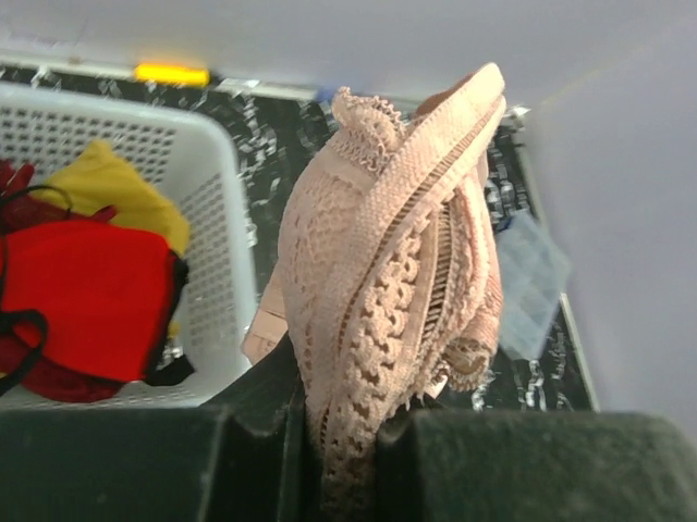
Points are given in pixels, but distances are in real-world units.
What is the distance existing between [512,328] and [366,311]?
63.7cm

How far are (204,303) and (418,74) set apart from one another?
0.473 metres

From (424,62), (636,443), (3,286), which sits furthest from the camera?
(424,62)

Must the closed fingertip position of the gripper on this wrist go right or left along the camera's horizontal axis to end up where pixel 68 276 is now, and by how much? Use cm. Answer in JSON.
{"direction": "left", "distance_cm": 21.6}

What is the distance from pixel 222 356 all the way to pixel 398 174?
14.22 inches

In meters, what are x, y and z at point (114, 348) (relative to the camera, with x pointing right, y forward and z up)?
(-0.181, 0.359, -0.068)

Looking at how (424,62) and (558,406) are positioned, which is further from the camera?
(558,406)

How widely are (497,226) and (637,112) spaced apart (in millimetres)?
282

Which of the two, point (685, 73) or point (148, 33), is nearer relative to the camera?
point (148, 33)

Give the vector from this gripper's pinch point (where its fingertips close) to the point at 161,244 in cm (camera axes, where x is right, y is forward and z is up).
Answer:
(-14.7, 23.2, 3.3)

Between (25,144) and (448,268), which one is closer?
(448,268)

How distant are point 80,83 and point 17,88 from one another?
5.99 inches

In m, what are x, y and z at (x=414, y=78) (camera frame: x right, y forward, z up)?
(0.098, 0.704, 0.272)

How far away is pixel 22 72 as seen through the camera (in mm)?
470

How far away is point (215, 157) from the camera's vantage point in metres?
0.434

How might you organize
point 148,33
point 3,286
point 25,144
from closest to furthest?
1. point 3,286
2. point 25,144
3. point 148,33

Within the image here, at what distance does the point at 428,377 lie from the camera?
0.267 ft

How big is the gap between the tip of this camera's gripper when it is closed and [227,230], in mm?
293

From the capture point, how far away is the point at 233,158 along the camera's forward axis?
43.5 cm

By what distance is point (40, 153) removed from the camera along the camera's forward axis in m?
0.404

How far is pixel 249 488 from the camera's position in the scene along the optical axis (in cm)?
4.4

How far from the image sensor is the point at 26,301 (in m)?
0.354

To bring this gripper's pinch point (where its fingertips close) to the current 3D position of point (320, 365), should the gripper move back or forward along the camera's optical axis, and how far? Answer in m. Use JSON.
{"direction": "back", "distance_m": 0.071}

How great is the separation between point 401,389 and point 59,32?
0.555 meters

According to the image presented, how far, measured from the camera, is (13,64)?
1.537ft

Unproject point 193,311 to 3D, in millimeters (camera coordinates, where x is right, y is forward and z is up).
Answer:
(-145, 437, -47)

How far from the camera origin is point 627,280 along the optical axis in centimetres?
76.1
